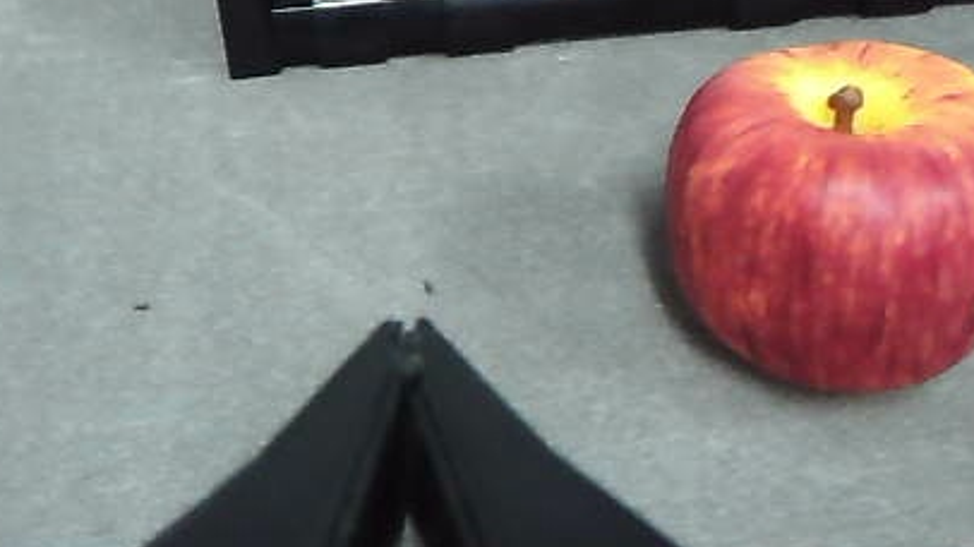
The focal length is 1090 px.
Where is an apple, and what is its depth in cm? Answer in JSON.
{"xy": [852, 183], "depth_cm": 21.1}
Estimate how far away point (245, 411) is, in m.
0.249
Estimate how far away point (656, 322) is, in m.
0.265
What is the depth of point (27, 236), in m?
0.298
